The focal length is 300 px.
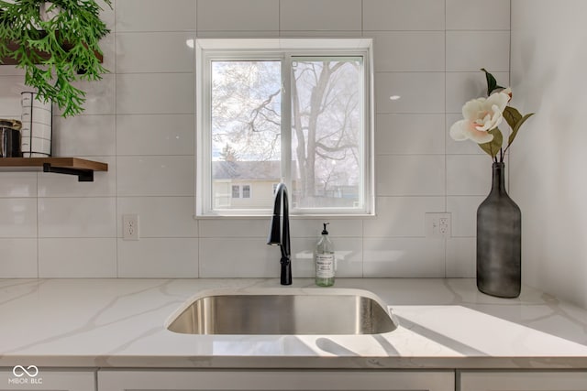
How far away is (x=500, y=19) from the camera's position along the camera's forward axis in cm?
126

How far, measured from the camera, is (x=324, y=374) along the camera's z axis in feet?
2.23

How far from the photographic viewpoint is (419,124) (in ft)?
4.15

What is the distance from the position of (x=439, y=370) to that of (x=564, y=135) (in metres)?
0.91

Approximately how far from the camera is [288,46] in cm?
134

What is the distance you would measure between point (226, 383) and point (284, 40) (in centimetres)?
127

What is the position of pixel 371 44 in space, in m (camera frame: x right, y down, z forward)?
(0.34, -0.66, 1.31)

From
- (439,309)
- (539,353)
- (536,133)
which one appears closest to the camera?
(539,353)

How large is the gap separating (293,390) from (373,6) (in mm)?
1422

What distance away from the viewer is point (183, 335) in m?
0.76

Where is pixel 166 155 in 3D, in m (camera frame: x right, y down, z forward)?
(-0.55, -0.17, 1.28)

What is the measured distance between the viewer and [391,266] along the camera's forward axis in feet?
4.19

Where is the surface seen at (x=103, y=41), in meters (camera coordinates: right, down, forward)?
(-0.82, -0.66, 1.28)

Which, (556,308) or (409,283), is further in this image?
(409,283)

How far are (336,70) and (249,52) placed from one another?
1.36 ft

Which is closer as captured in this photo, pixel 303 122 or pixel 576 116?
pixel 576 116

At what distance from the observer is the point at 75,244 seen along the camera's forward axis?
1287 millimetres

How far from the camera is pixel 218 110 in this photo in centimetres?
142

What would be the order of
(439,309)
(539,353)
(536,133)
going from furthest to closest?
(536,133) > (439,309) > (539,353)

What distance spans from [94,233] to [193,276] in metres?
0.47

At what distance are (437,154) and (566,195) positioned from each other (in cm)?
44

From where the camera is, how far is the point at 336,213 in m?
1.33
